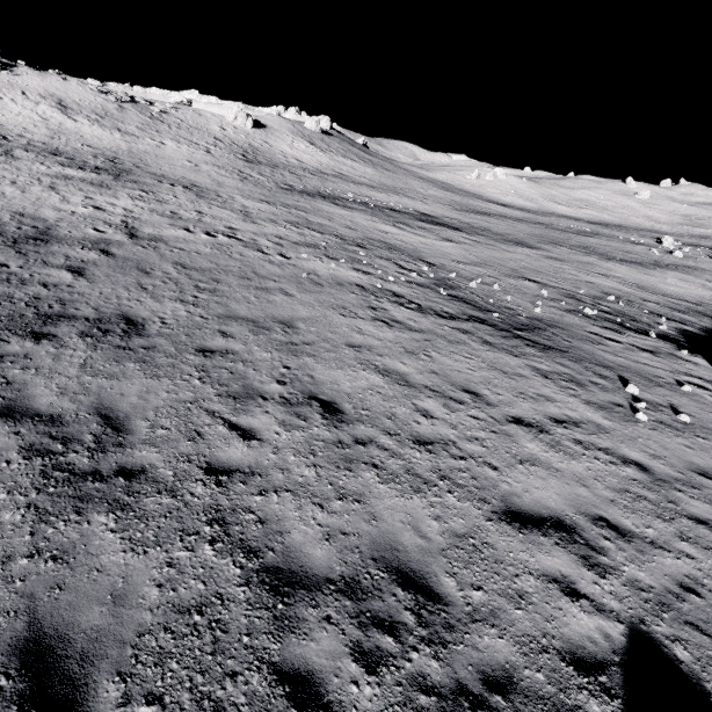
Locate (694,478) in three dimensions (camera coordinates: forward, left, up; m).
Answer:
(8.56, -7.70, -2.79)

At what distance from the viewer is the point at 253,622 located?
4362mm

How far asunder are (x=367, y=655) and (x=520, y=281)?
21.5 m

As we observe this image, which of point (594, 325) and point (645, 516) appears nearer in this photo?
point (645, 516)

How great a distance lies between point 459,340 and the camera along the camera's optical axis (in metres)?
12.9

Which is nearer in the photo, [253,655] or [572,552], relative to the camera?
[253,655]

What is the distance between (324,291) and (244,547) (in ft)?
35.2

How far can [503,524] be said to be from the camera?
6.43 metres

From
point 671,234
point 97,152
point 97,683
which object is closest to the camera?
point 97,683

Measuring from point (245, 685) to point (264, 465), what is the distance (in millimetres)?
3116

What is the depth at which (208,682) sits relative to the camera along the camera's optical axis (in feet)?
12.4

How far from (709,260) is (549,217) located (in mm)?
24040

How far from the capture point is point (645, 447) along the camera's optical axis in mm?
9290

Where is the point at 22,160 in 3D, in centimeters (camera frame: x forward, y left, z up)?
(2359, 2140, 1254)

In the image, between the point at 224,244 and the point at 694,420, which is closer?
the point at 694,420

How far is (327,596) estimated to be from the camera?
4.81 meters

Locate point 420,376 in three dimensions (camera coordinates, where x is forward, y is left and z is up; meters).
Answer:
(10.29, -1.78, -0.56)

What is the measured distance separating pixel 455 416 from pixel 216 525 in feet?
19.0

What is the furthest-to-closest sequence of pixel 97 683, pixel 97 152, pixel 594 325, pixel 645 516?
pixel 97 152
pixel 594 325
pixel 645 516
pixel 97 683

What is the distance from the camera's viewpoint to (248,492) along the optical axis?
5.97 metres

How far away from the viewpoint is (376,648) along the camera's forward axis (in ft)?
14.4

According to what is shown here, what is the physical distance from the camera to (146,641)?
13.0ft

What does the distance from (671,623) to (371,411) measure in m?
5.88
